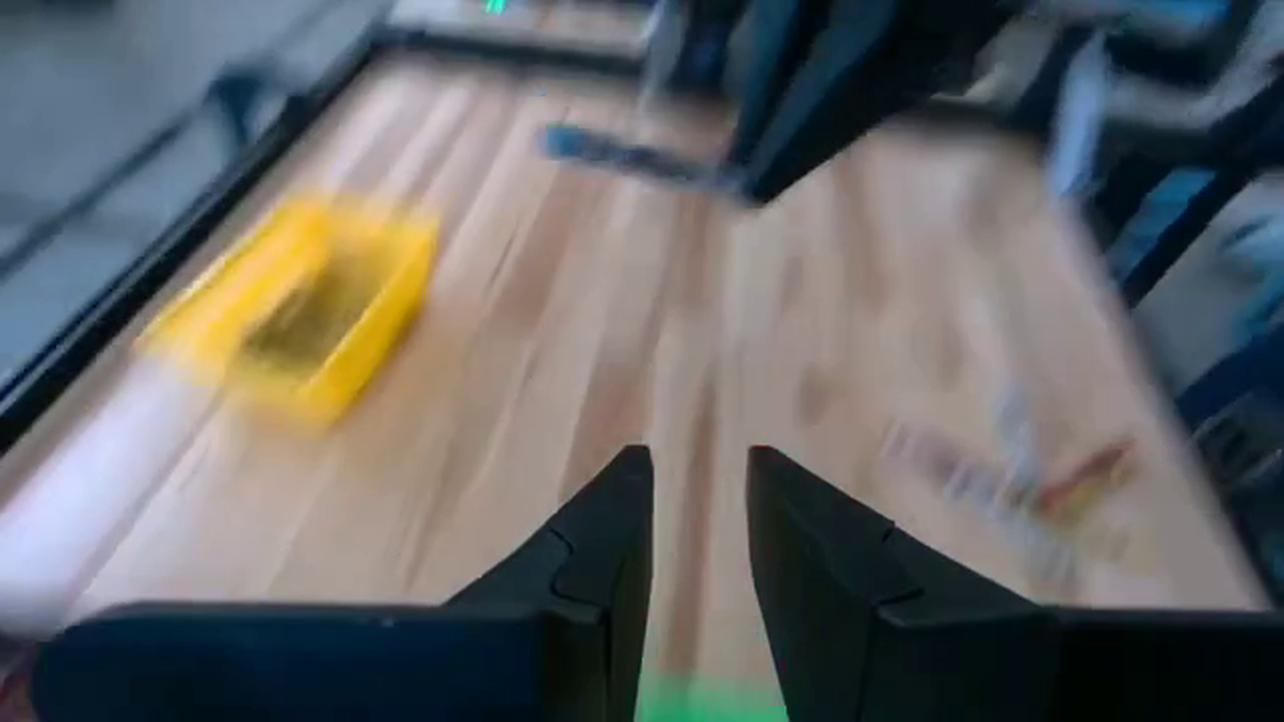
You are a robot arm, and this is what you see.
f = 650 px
From where the picture was taken, the yellow bin is about 43.0 centimeters away.
The yellow bin measures 11.9 centimeters across.
